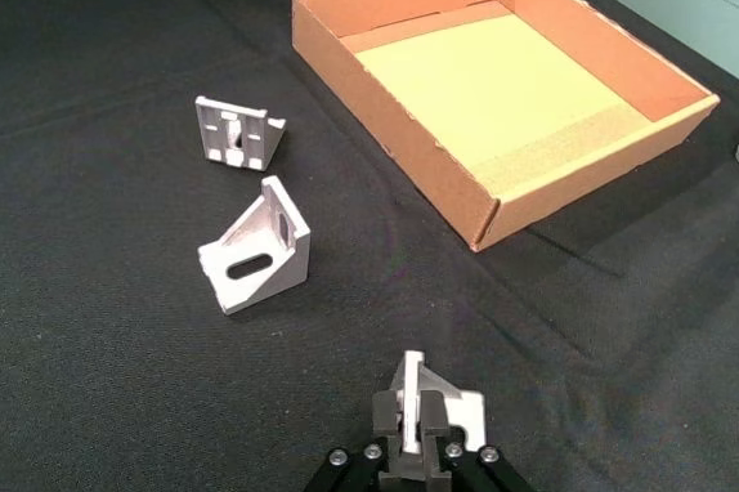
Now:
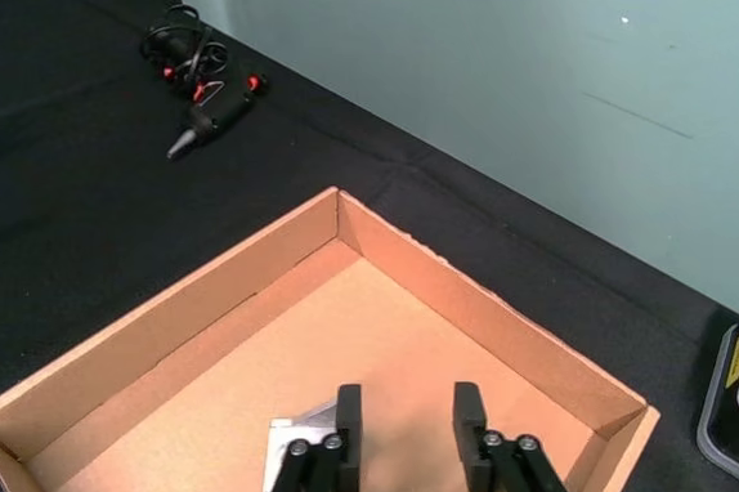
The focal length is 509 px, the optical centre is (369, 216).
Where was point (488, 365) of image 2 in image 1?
[597, 85]
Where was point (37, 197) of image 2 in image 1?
out of view
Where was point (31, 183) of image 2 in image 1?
out of view
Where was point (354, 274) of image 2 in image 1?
[507, 21]
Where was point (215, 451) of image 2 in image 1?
[415, 73]
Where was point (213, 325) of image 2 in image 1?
[411, 20]
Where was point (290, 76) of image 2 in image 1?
out of view
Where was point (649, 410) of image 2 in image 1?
[711, 96]
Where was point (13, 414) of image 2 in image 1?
[312, 2]
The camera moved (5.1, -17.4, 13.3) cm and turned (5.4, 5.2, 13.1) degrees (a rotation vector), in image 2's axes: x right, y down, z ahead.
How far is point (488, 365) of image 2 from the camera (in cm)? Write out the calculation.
In image 1: (597, 85)
Lens distortion: small
Corrected for the turn = (597, 85) rotated by (-5.4, -5.2, -13.1) degrees = (512, 98)
Disparity in y = 98 - 365 = -267 px
Pixels from centre = 98 - 216 = -118 px
Depth = (focal length * move down - pixels from centre * move ahead) / disparity = (509 * (-17.4) - (-118) * 13.3) / (-267) = (-8856.6 - (-1569.4)) / (-267) = -7287.2 / (-267) = 27.3 cm
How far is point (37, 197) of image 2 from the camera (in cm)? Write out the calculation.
In image 1: out of view, so can't triangulate
Depth by eye: about 33.8 cm
